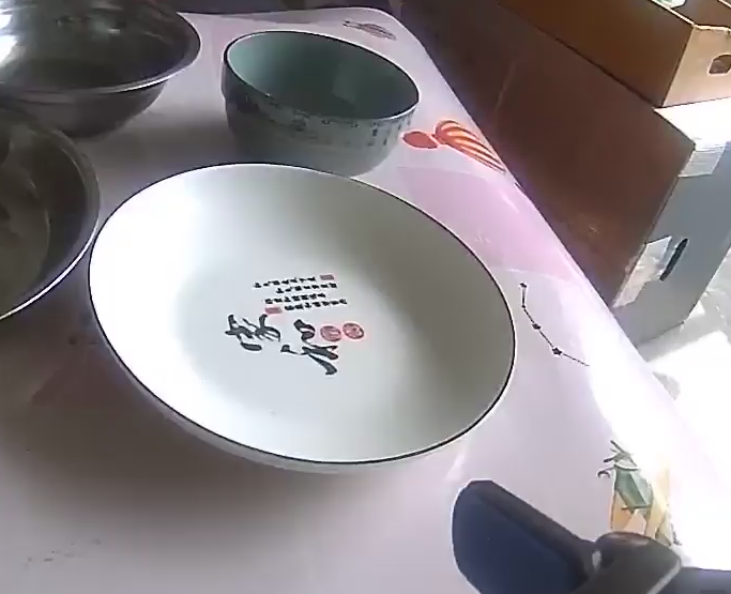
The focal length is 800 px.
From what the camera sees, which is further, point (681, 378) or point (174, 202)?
point (681, 378)

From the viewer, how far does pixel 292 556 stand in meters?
0.277

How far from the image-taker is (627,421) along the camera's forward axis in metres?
0.383

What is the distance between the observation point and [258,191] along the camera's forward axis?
1.302ft

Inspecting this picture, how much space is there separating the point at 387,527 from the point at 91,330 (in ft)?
0.497

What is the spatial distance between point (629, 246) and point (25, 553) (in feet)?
3.079

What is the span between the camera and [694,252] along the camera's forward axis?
1.155 meters

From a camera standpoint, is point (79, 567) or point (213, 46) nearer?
point (79, 567)

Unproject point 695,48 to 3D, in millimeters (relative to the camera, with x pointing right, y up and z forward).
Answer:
(435, 309, 934)

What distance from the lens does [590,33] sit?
1.015 meters

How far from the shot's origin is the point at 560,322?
1.403ft

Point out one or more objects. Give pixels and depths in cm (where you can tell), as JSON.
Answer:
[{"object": "dark teal ceramic bowl", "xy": [317, 99]}, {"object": "pink table", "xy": [13, 440], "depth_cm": 27.7}]

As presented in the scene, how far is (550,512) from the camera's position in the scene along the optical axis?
326 mm

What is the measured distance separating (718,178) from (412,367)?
851 millimetres

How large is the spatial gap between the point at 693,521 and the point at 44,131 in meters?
0.368

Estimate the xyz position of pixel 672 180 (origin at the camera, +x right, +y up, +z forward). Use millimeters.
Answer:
(395, 144, 960)

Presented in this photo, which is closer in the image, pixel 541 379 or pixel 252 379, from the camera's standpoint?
pixel 252 379

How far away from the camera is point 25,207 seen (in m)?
0.364
